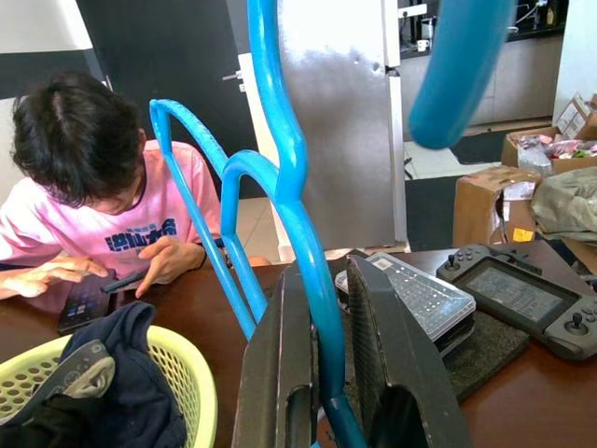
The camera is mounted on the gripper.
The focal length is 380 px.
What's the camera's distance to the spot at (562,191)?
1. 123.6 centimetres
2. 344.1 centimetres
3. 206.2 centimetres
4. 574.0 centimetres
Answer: 1
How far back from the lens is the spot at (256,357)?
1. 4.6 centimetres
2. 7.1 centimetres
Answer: 2
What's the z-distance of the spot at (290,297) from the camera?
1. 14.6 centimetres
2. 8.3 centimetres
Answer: 2
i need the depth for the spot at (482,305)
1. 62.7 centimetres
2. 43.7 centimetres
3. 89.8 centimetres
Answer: 2
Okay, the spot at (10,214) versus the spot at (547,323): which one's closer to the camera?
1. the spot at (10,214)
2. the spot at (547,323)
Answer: 2
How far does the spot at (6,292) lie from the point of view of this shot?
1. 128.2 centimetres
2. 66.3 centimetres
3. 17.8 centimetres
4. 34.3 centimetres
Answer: 2
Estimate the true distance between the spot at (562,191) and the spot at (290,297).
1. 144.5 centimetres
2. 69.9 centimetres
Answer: 1
